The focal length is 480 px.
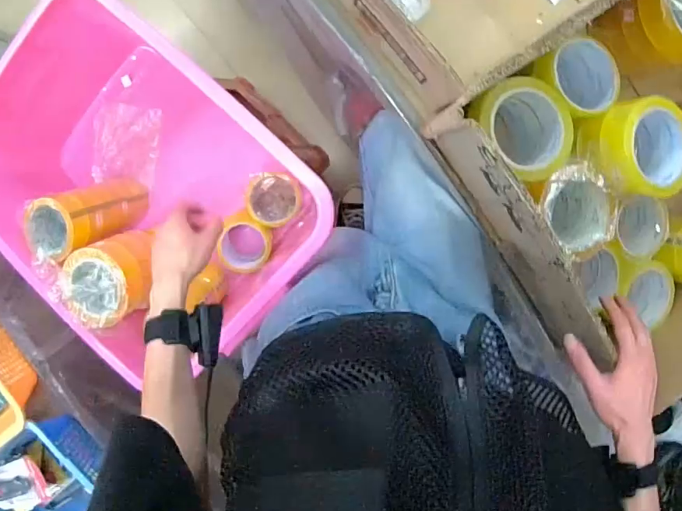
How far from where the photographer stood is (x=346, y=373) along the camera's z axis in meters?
0.381

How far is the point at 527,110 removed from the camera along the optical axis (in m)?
0.477

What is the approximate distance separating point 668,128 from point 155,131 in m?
0.793

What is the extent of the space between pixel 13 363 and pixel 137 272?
25.6 centimetres

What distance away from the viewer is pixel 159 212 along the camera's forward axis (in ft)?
2.778

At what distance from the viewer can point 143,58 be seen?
760mm

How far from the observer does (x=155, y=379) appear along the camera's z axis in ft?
1.355

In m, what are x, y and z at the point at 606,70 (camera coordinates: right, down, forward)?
(0.282, -0.196, 0.427)

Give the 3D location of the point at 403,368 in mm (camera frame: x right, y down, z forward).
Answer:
(49, 88, 367)

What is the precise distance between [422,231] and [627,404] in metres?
0.307

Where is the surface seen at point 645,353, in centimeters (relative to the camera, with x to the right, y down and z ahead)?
(30.0, 9.4, 39.7)

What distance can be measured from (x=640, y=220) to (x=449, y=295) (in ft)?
0.880

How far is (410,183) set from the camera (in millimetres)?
598

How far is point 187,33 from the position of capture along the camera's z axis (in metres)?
1.260

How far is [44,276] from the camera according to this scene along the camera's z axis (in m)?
0.534

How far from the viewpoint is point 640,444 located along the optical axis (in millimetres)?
359
